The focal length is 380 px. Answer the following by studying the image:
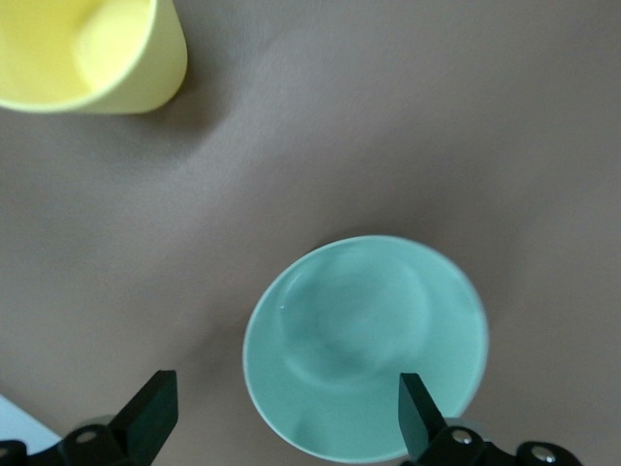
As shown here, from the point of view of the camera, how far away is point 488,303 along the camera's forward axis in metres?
0.23

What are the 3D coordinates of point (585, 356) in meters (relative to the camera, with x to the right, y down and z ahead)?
(0.182, 0.080, 0.250)

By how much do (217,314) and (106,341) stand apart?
6.7 cm

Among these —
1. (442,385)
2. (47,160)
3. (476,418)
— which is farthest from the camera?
(476,418)

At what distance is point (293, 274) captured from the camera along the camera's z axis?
216 millimetres

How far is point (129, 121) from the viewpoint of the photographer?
0.637ft

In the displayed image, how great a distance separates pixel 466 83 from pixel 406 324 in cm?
14.3

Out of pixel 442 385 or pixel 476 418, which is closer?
pixel 442 385

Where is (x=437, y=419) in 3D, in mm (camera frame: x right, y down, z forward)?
(38, 56, 115)

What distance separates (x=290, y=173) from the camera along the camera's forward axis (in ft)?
0.68

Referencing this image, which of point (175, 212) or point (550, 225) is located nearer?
point (175, 212)

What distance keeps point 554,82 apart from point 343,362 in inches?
7.99

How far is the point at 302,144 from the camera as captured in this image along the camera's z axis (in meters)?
0.20

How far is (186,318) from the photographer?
0.22 metres

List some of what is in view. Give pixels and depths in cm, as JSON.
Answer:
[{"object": "cup", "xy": [93, 52], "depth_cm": 18.3}, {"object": "bowl", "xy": [364, 344], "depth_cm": 23.2}]

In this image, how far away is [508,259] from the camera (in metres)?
0.23

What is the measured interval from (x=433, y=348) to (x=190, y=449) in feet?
0.55

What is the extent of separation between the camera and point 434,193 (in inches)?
8.53
